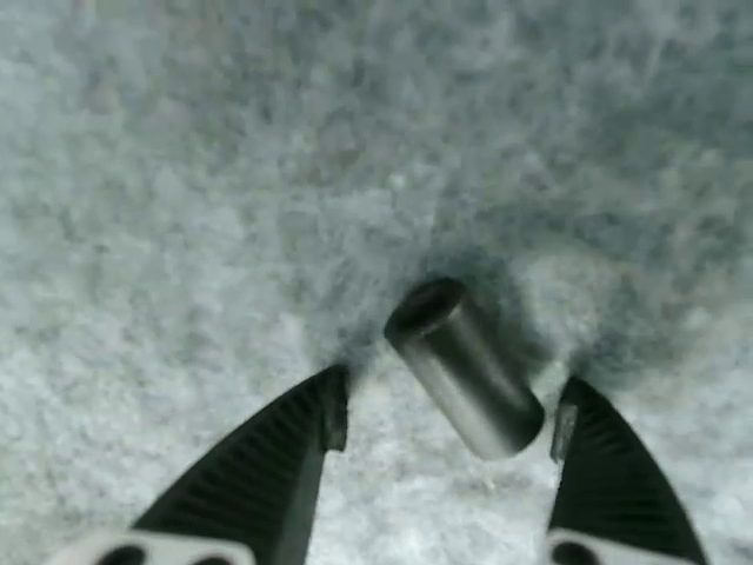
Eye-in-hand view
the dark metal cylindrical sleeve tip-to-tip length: 3.9 centimetres
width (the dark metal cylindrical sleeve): 1.8 centimetres
